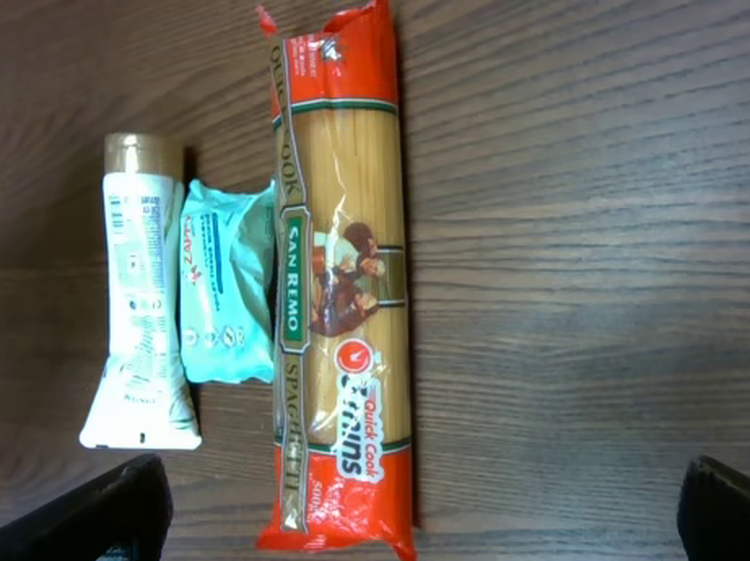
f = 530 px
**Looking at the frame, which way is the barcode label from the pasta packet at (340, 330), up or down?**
Up.

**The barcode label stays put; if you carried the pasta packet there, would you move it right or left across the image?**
Left.

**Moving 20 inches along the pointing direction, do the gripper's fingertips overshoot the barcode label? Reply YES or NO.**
YES.

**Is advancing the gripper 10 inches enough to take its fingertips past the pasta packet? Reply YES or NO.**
YES.

